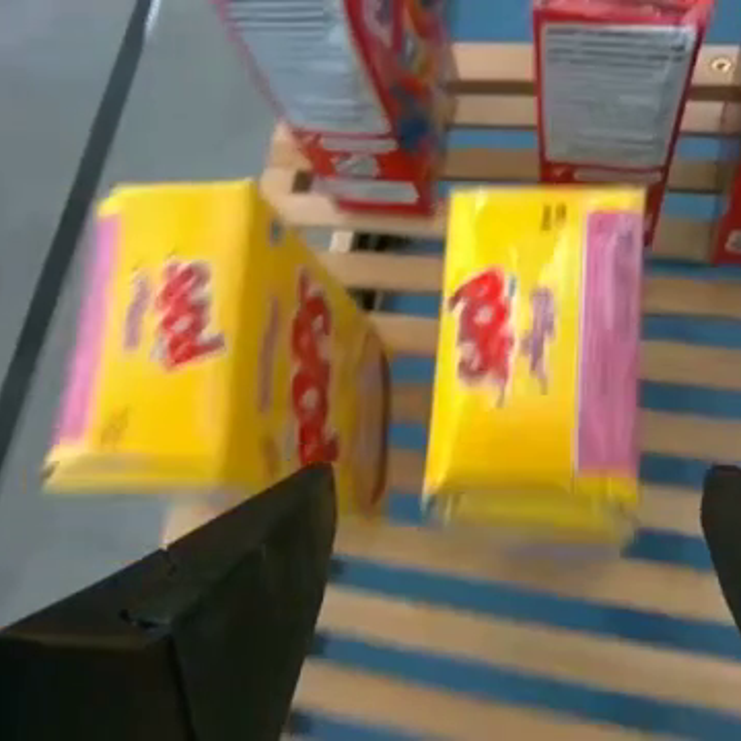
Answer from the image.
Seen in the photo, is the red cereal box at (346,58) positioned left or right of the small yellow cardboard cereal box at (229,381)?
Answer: right
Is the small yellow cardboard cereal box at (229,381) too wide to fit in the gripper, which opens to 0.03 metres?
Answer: yes
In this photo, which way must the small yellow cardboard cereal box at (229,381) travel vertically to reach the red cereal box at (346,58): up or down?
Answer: up
